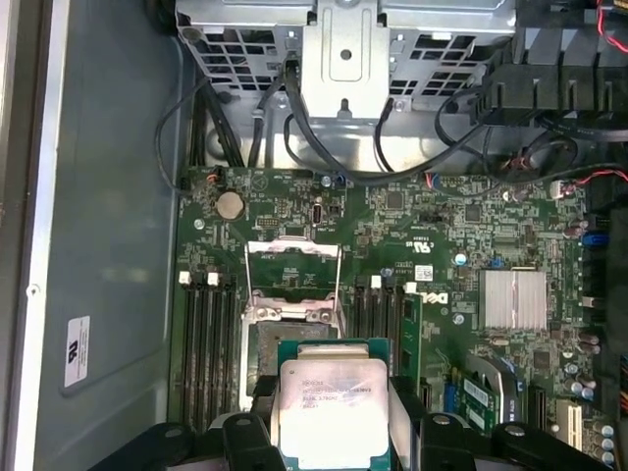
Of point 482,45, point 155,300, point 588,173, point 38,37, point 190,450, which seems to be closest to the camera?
point 190,450

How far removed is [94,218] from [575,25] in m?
0.273

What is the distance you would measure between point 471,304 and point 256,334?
0.520 ft

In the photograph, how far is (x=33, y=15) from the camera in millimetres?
147

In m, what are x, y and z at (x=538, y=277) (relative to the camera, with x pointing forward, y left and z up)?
(0.278, -0.163, -0.027)

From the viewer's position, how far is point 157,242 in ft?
0.868

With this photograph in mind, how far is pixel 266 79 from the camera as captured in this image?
28.5 centimetres

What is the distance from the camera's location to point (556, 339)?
28.1 cm

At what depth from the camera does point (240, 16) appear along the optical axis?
0.718 ft

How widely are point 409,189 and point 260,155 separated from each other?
11.9 centimetres

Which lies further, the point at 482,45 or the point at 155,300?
the point at 155,300

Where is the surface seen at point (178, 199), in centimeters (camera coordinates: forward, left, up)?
(29.3, 10.1, 3.0)

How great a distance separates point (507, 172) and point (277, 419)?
24.1 cm

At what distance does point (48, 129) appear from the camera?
14.5 centimetres

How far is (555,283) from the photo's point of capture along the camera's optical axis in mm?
283

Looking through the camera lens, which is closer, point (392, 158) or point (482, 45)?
point (482, 45)

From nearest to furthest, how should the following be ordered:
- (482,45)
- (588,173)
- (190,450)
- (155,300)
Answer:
(190,450) < (482,45) < (155,300) < (588,173)

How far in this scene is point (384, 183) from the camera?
28.4cm

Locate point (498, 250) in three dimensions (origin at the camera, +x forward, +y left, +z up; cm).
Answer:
(28.6, -13.8, -0.8)

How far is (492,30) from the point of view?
21.7cm

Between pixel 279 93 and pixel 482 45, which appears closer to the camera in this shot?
pixel 482 45

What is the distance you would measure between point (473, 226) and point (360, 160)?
99 mm

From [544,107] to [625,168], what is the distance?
88mm
